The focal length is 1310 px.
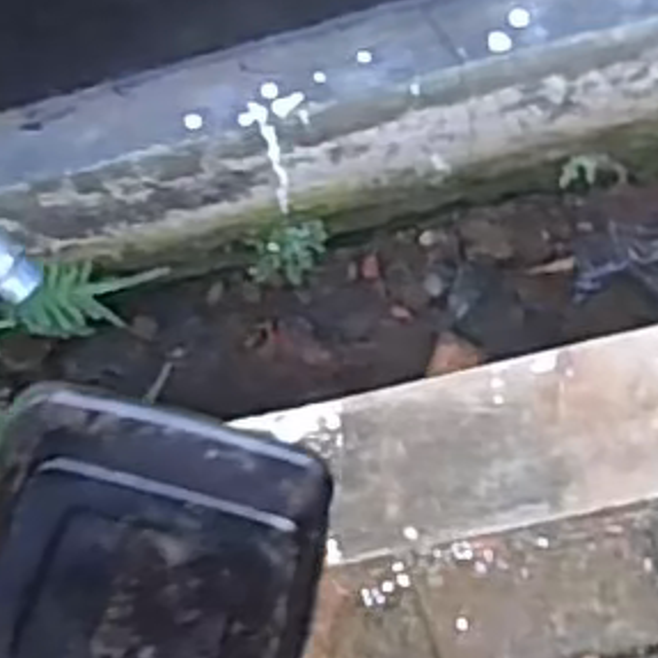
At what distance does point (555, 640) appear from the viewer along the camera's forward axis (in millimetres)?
1251

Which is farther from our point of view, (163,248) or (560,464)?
(163,248)

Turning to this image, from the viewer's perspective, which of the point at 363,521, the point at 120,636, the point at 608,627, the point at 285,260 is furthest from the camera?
the point at 285,260

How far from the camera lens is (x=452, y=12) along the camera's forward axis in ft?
3.863

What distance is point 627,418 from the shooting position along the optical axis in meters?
1.088

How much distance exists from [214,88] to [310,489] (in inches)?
24.45

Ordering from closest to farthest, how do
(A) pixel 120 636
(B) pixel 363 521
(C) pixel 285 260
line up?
1. (A) pixel 120 636
2. (B) pixel 363 521
3. (C) pixel 285 260

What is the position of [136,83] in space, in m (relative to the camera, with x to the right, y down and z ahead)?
(-0.177, -0.227, 1.194)

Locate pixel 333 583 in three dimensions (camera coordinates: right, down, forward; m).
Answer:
(0.003, 0.239, 1.248)

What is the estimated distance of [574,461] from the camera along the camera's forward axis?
109.1 centimetres

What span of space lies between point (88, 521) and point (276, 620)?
102mm

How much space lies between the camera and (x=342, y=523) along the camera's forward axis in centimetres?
108.4

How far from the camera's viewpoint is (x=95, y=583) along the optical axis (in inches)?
24.38

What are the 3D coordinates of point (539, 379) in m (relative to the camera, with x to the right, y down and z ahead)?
(0.169, 0.041, 1.095)

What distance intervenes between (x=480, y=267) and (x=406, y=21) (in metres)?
0.598

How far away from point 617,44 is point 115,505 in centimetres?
74.5

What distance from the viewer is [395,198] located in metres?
1.532

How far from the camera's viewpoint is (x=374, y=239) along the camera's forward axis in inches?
67.28

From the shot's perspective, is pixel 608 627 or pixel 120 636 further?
pixel 608 627

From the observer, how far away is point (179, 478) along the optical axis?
2.104 feet

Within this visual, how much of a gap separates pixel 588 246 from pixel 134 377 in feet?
2.015

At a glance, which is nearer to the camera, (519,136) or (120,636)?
(120,636)

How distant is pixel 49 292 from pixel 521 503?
0.610 meters
